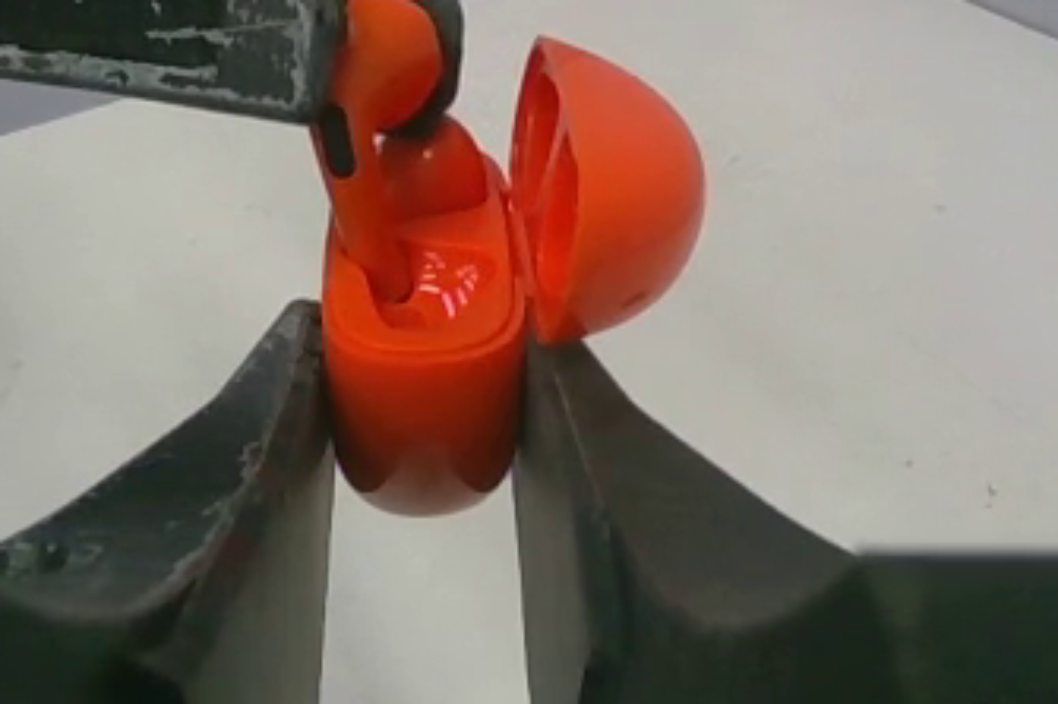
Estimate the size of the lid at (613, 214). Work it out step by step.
Actual span ≈ 2.8 cm
Edge pixels: (582, 50), (632, 314)
Span in pixels = √((632 − 582)² + (314 − 50)²) = 269 px
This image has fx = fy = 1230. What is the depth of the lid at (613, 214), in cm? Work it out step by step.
Depth = focal length × actual span / span in pixels = 1230 × 2.8 / 269 = 12.8 cm
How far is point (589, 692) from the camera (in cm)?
8.1
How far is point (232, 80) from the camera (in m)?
0.121
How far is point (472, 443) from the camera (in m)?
0.123
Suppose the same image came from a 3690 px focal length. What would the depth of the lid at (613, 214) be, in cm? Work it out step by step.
Depth = focal length × actual span / span in pixels = 3690 × 2.8 / 269 = 38.4 cm
